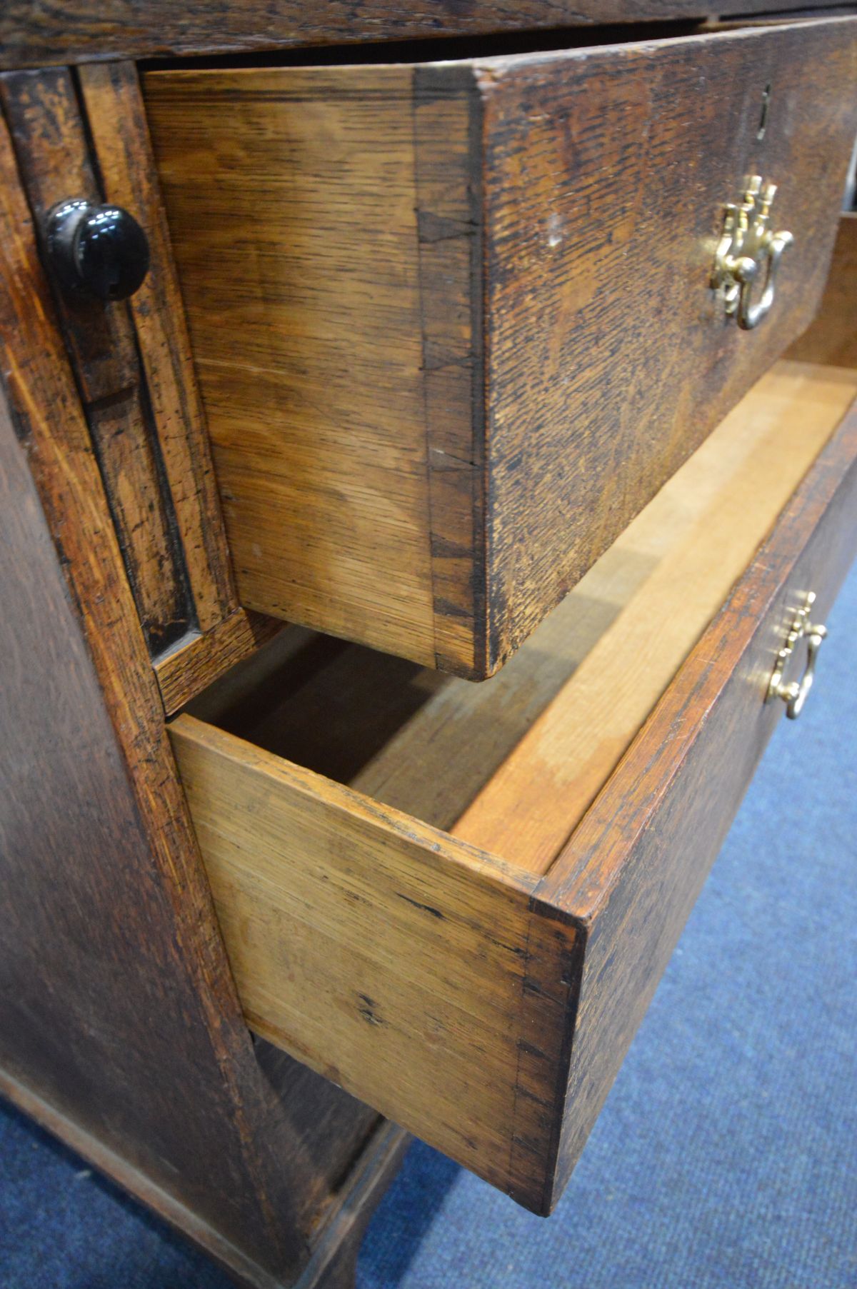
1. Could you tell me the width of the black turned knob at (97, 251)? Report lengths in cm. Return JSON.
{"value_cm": 3.0}
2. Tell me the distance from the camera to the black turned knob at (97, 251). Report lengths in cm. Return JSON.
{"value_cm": 32.0}
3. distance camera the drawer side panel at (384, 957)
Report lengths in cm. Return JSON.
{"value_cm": 42.2}
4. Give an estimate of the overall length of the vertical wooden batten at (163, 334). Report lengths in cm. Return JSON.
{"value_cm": 17.3}
